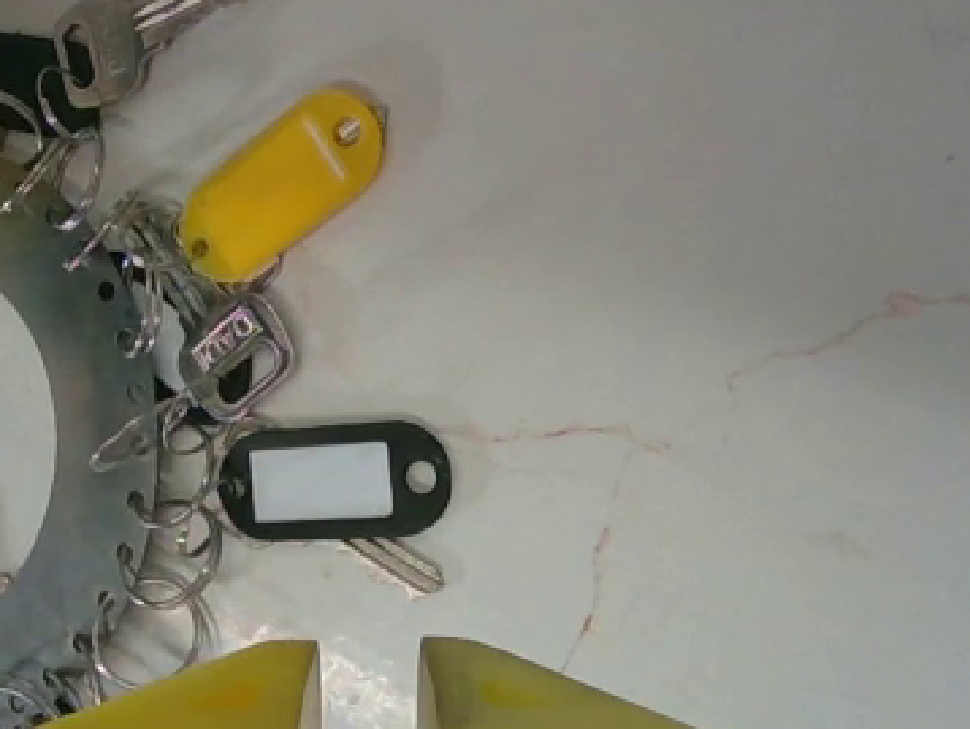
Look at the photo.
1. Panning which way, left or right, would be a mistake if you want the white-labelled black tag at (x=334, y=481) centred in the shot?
right
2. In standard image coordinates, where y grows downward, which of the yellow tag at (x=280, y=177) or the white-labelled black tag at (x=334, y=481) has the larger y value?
the white-labelled black tag
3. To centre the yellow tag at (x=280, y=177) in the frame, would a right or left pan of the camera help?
left
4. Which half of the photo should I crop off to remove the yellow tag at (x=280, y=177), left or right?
left
